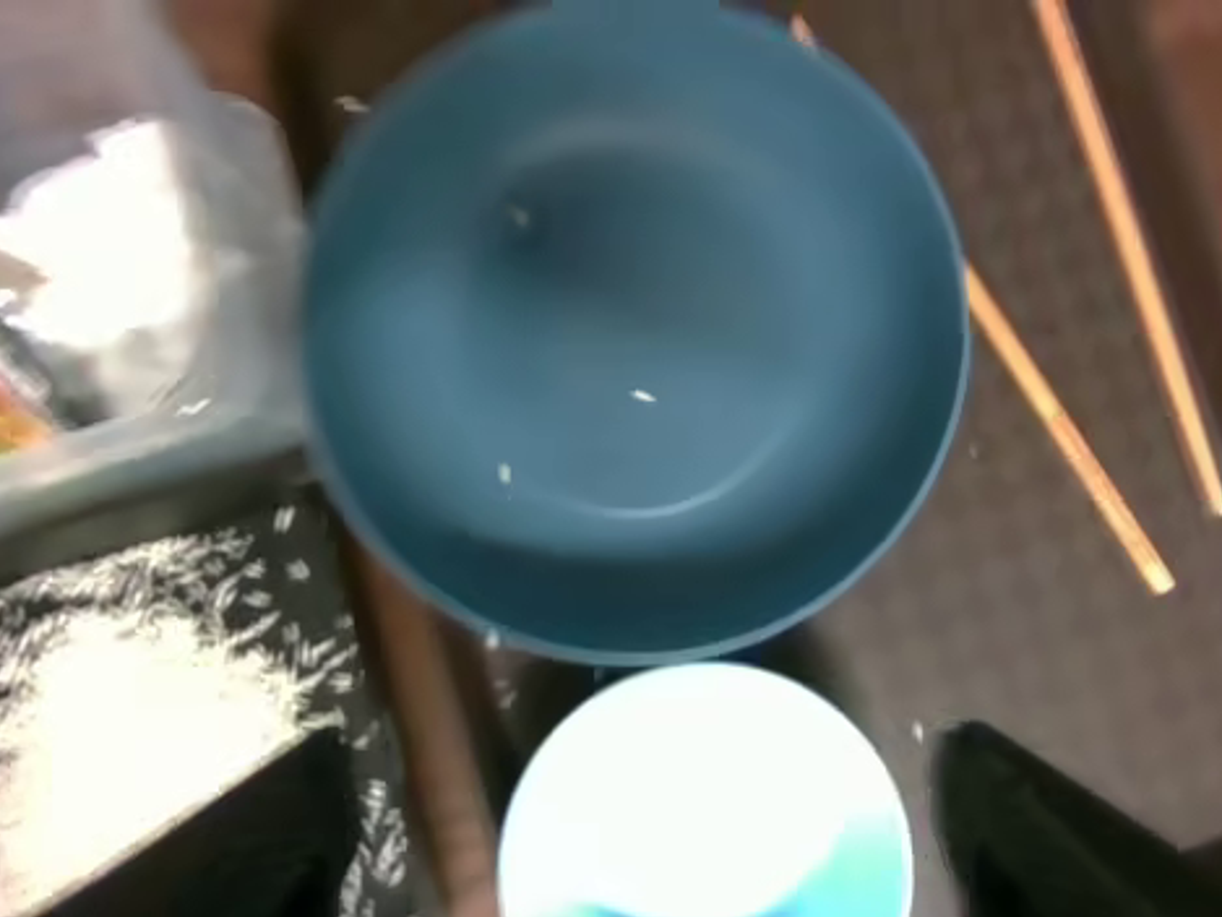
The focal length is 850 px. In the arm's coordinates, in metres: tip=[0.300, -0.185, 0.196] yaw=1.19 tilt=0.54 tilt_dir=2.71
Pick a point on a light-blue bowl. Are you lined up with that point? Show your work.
Light-blue bowl: at (699, 814)
Where the gripper would land: (623, 629)
Offset right in the image ≈ 0.027 m
Offset up in the image ≈ -0.064 m
Image right, in the arm's axes = (cos(yaw), sin(yaw)) = (cos(1.19), sin(1.19)) = (0.372, 0.928)
Image up, in the arm's axes = (-sin(yaw), cos(yaw)) = (-0.928, 0.372)
Move = offset right × image right + offset up × image up = 0.027 × (0.372, 0.928) + (-0.064) × (-0.928, 0.372) = (0.069, 0.001) m
New position = tip + move = (0.300, -0.185) + (0.069, 0.001) = (0.369, -0.184) m
Length of the move = √(0.069² + 0.001²) = 0.069 m
Lined up (within 0.02 m)? 0.069 ≥ 0.02, so no
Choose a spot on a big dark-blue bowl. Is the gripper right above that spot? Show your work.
Big dark-blue bowl: at (637, 339)
Where the gripper would land: (623, 629)
Offset right in the image ≈ 0.004 m
Offset up in the image ≈ 0.097 m
Image right, in the arm's axes = (cos(yaw), sin(yaw)) = (cos(1.19), sin(1.19)) = (0.372, 0.928)
Image up, in the arm's axes = (-sin(yaw), cos(yaw)) = (-0.928, 0.372)
Move = offset right × image right + offset up × image up = 0.004 × (0.372, 0.928) + 0.097 × (-0.928, 0.372) = (-0.089, 0.040) m
New position = tip + move = (0.300, -0.185) + (-0.089, 0.040) = (0.211, -0.145) m
Length of the move = √((-0.089)² + 0.040²) = 0.098 m
Lined up (within 0.02 m)? 0.098 ≥ 0.02, so no
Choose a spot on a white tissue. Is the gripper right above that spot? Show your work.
White tissue: at (100, 212)
Where the gripper would land: (623, 629)
Offset right in the image ≈ -0.166 m
Offset up in the image ≈ 0.129 m
Image right, in the arm's axes = (cos(yaw), sin(yaw)) = (cos(1.19), sin(1.19)) = (0.372, 0.928)
Image up, in the arm's axes = (-sin(yaw), cos(yaw)) = (-0.928, 0.372)
Move = offset right × image right + offset up × image up = -0.166 × (0.372, 0.928) + 0.129 × (-0.928, 0.372) = (-0.181, -0.106) m
New position = tip + move = (0.300, -0.185) + (-0.181, -0.106) = (0.119, -0.291) m
Length of the move = √((-0.181)² + (-0.106)²) = 0.210 m
Lined up (within 0.02 m)? 0.210 ≥ 0.02, so no
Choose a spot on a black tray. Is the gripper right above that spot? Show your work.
Black tray: at (37, 704)
Where the gripper would land: (623, 629)
Offset right in the image ≈ -0.200 m
Offset up in the image ≈ -0.031 m
Image right, in the arm's axes = (cos(yaw), sin(yaw)) = (cos(1.19), sin(1.19)) = (0.372, 0.928)
Image up, in the arm's axes = (-sin(yaw), cos(yaw)) = (-0.928, 0.372)
Move = offset right × image right + offset up × image up = -0.200 × (0.372, 0.928) + (-0.031) × (-0.928, 0.372) = (-0.046, -0.197) m
New position = tip + move = (0.300, -0.185) + (-0.046, -0.197) = (0.254, -0.382) m
Length of the move = √((-0.046)² + (-0.197)²) = 0.202 m
Lined up (within 0.02 m)? 0.202 ≥ 0.02, so no
